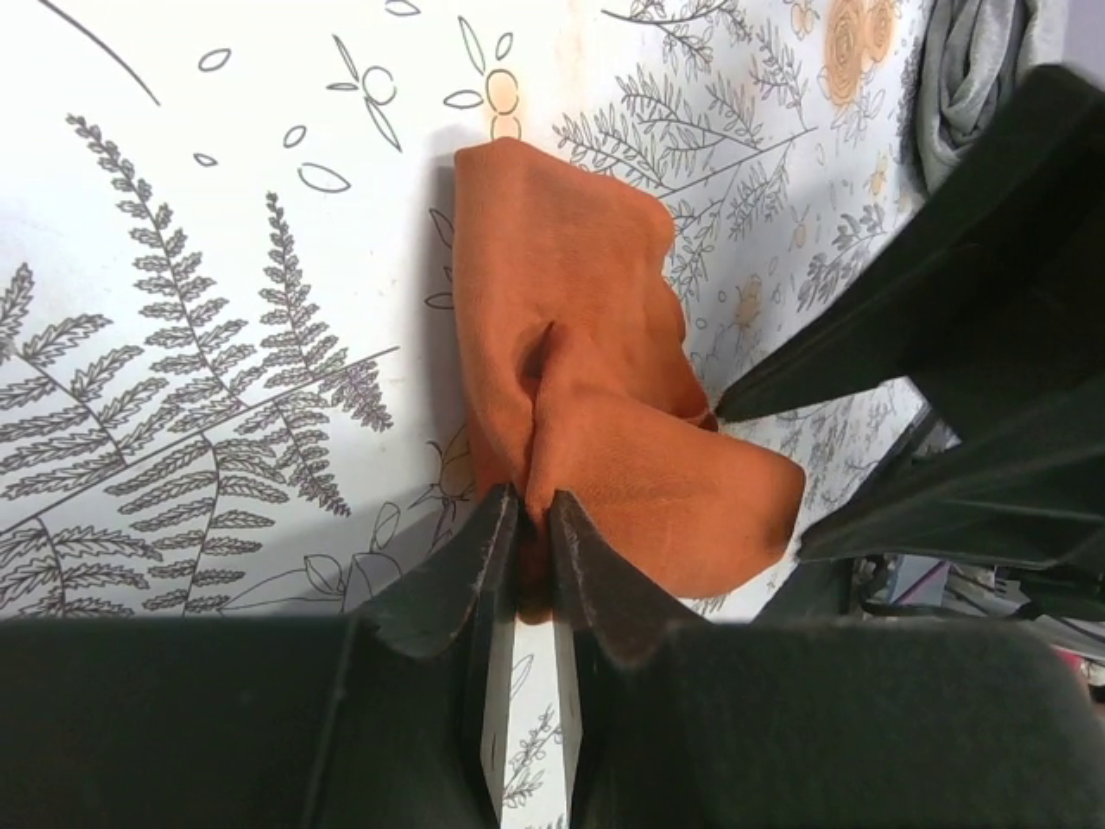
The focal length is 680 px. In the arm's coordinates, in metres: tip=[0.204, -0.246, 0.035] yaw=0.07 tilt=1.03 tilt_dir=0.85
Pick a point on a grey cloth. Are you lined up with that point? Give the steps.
Grey cloth: pixel (985, 44)
Spot straight below the gripper: (475, 485)
Error right in the picture ~ 0.293 m
Error up in the picture ~ 0.153 m
Picture right, in the arm's axes = (cos(yaw), sin(yaw)) = (cos(0.07), sin(0.07)) = (0.998, 0.070)
Picture up, in the arm's axes = (-sin(yaw), cos(yaw)) = (-0.070, 0.998)
Move = error right * picture right + error up * picture up = 0.293 * (0.998, 0.070) + 0.153 * (-0.070, 0.998) = (0.282, 0.173) m
Target = tip + move = (0.204, -0.246) + (0.282, 0.173) = (0.486, -0.073) m
Distance to move = sqrt(0.282**2 + 0.173**2) = 0.331 m
Lined up (within 0.02 m)? 0.331 >= 0.02, so no
